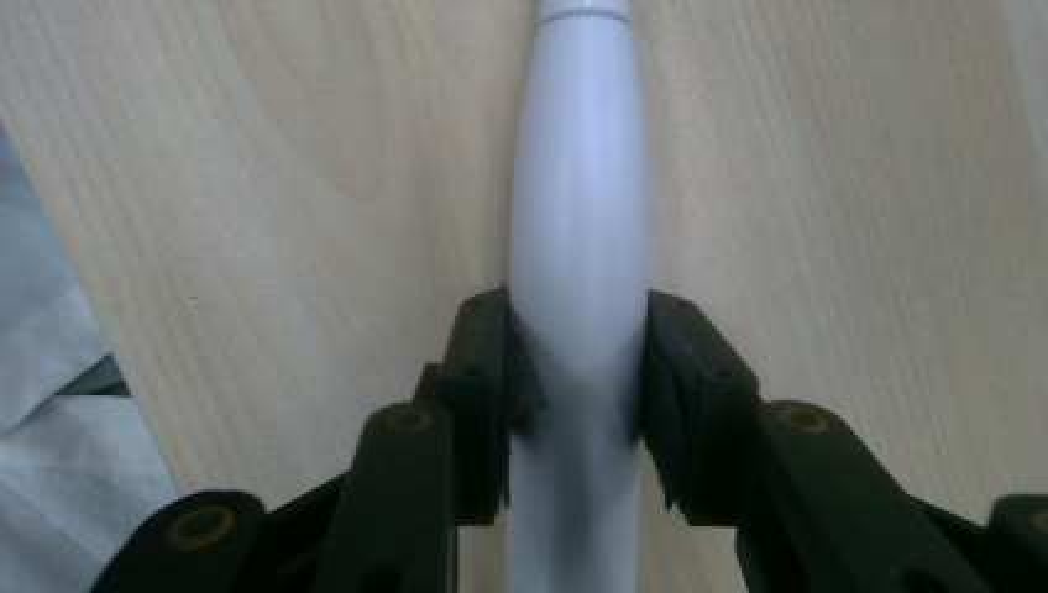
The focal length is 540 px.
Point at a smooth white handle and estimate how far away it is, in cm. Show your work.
Location: (579, 184)
Edges: (510, 296), (646, 297)
Size in pixels = sqrt((646 - 510)^2 + (297 - 296)^2) = 136 px
True size: about 2.2 cm
Depth = focal length * true size / size in pixels = 540 * 2.2 / 136 = 8.7 cm
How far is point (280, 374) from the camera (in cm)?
11.6
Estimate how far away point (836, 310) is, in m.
0.12
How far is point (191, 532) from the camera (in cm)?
5.6
